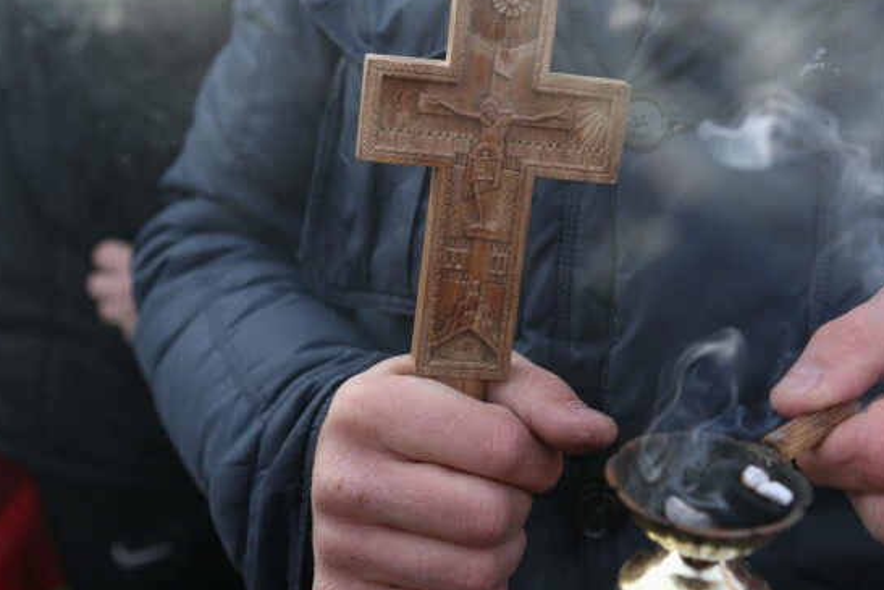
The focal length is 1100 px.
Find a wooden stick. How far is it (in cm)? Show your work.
Pixel: (810, 430)
Edge pixels: (766, 445), (858, 404)
Span in the image = √((858 - 766)² + (445 - 404)²) = 101 px
True span ≈ 3.2 cm
Depth = focal length · true span / span in the image = 1100 · 3.2 / 101 = 34.9 cm
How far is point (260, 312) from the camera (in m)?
0.453
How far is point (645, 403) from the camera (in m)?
0.418
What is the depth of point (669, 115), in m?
0.402
